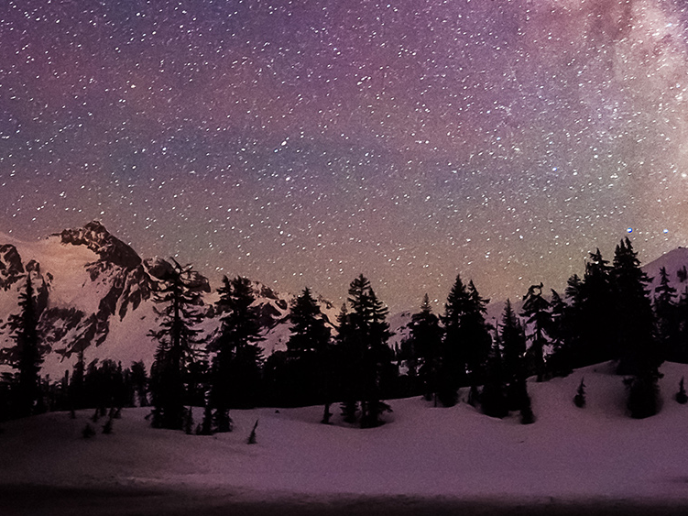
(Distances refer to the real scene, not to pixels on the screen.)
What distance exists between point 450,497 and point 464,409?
95.7 ft

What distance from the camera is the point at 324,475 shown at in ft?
133

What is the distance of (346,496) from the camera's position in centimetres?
2838

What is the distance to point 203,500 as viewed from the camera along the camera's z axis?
26836 millimetres

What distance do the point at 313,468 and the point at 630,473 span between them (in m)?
16.6

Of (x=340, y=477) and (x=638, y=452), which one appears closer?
(x=340, y=477)

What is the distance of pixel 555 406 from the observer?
55931 millimetres

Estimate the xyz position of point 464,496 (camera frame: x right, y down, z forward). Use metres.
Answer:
(4.32, 8.45, 28.73)

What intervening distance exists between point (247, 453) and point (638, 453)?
22.3 metres

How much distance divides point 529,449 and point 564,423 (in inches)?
219

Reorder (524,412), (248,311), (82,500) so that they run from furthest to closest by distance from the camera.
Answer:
(248,311)
(524,412)
(82,500)

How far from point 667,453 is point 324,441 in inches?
802

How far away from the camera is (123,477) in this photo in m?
39.8

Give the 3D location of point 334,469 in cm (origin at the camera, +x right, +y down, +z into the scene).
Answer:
(-41, 1138, 4416)

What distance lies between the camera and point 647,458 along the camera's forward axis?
45113 millimetres

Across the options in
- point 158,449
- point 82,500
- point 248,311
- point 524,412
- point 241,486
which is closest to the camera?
point 82,500

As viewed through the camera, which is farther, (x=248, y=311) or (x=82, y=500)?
(x=248, y=311)

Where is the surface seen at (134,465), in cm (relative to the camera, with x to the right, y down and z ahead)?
(-1043, 1044, 4229)

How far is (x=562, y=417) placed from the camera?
5390 cm

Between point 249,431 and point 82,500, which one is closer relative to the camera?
point 82,500

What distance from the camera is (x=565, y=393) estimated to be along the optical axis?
191ft

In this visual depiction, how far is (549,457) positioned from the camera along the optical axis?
4643 centimetres

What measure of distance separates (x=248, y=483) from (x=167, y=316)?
82.7 feet
